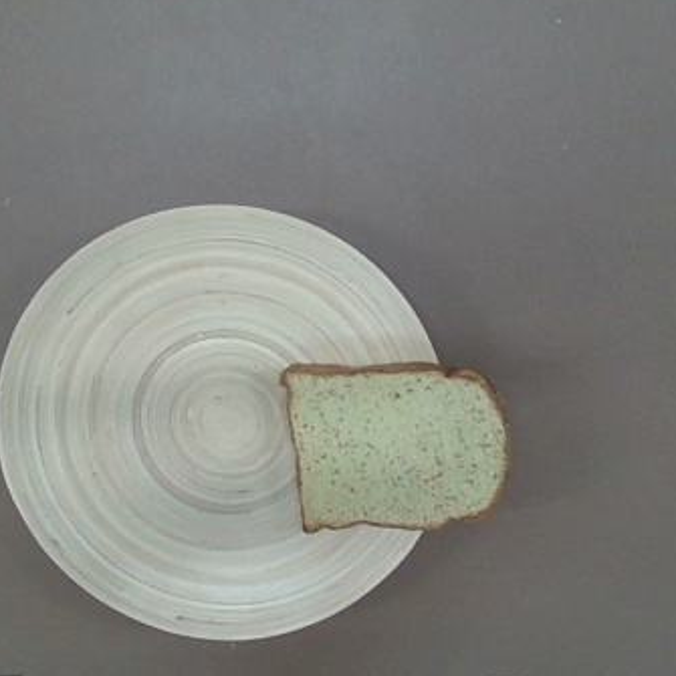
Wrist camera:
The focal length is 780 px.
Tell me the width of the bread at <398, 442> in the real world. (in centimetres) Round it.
14 cm
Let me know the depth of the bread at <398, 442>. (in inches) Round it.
20 in
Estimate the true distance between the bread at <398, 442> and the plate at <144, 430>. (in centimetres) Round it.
18 cm
